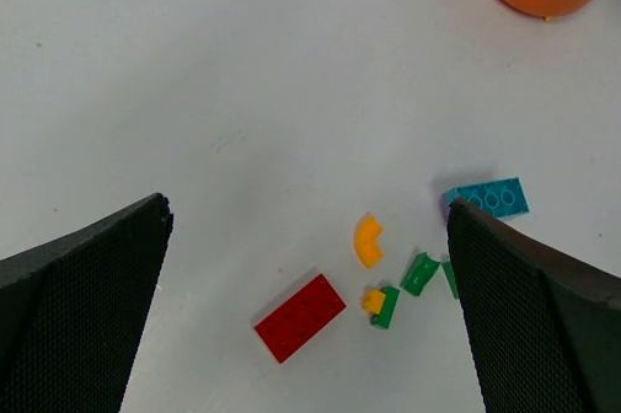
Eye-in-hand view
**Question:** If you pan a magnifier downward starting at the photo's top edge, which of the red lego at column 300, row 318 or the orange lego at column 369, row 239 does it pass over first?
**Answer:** the orange lego

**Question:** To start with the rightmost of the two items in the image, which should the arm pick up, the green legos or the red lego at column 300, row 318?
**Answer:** the green legos

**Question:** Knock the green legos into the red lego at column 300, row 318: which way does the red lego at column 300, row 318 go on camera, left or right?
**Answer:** left

